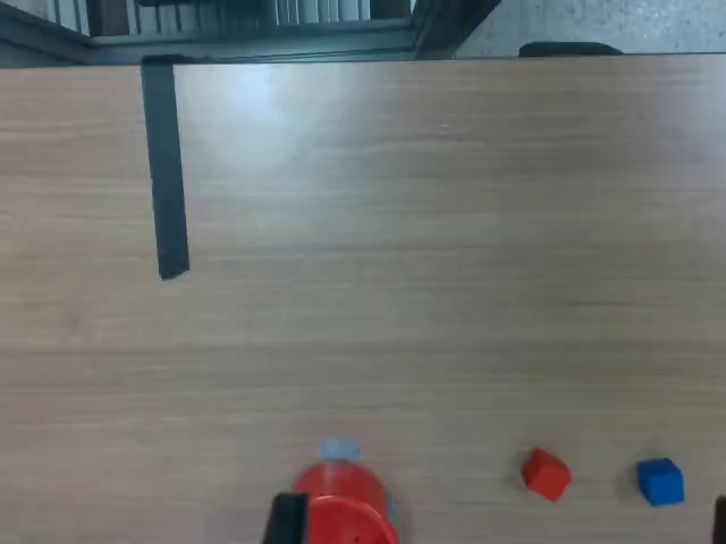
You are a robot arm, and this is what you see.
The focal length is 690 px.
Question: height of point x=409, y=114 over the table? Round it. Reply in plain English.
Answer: It's 0 in up.

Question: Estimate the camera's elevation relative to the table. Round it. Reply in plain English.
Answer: It's 21 in up.

